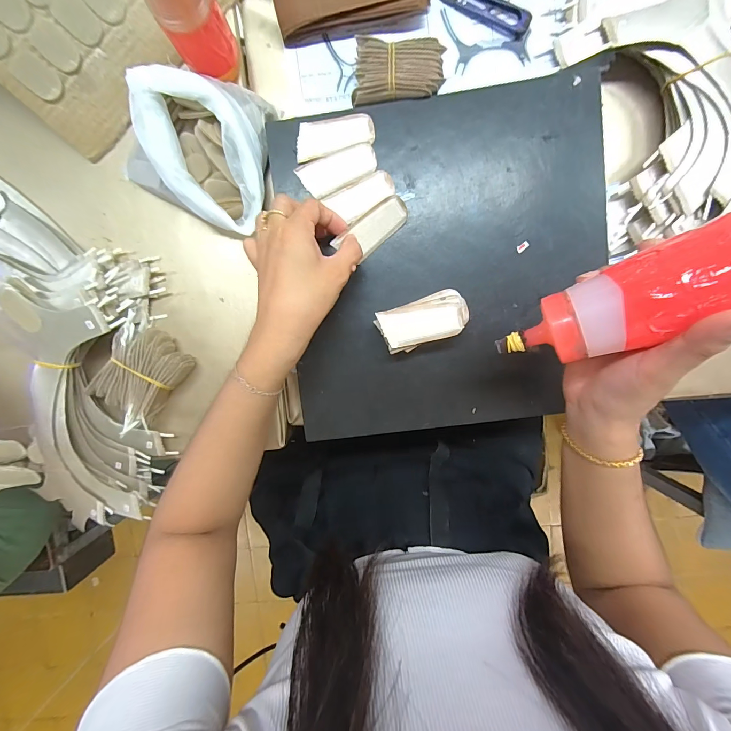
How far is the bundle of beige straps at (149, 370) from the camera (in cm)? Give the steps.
Endpoints: (169, 334), (105, 410)
Actual size: about 9.8 cm
Apparent size = sqrt((169 - 105)^2 + (410 - 334)^2) = 99 px
Focal length: about 350 px
Depth = focal length * actual size / apparent size = 350 * 9.8 / 99 = 34.6 cm
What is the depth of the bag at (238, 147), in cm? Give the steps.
Endpoints: (127, 70), (250, 234)
Actual size: about 18.5 cm
Apparent size = sqrt((250 - 127)^2 + (234 - 70)^2) = 205 px
Depth = focal length * actual size / apparent size = 350 * 18.5 / 205 = 31.6 cm
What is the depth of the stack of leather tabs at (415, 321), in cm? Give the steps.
Endpoints: (382, 336), (467, 306)
Actual size: about 8.3 cm
Apparent size = sqrt((467 - 382)^2 + (336 - 306)^2) = 90 px
Depth = focal length * actual size / apparent size = 350 * 8.3 / 90 = 32.3 cm
